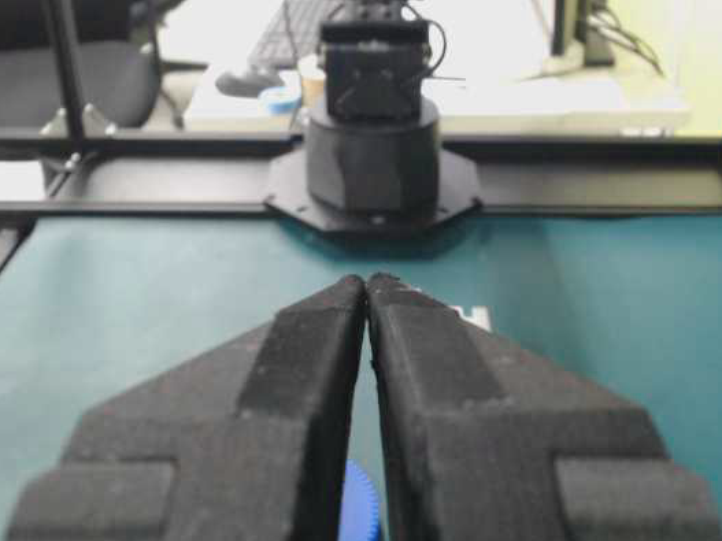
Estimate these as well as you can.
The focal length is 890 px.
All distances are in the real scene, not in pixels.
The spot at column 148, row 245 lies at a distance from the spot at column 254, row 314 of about 5.8 inches.
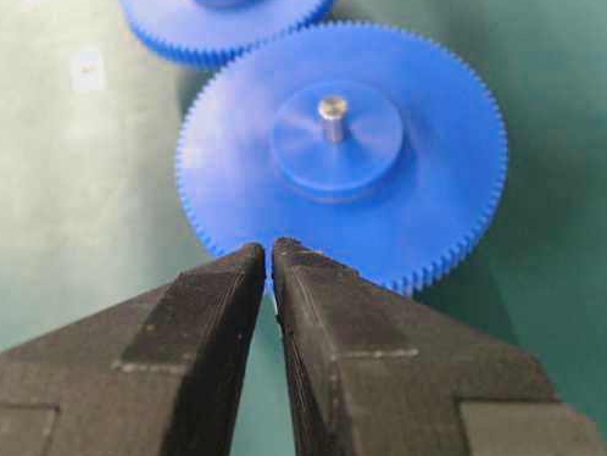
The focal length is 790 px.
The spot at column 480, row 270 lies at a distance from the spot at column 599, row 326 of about 2.3 inches.
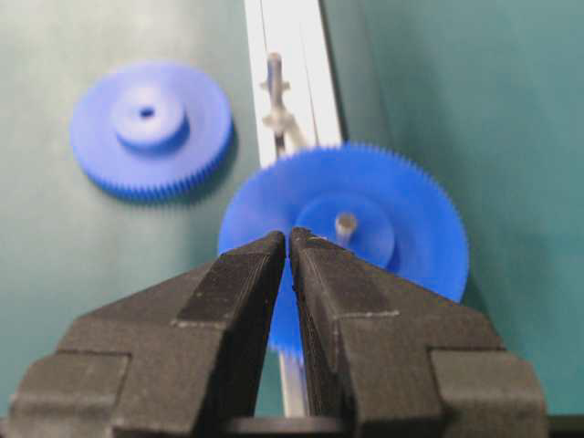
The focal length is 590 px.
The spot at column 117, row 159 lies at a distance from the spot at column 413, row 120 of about 8.9 inches.
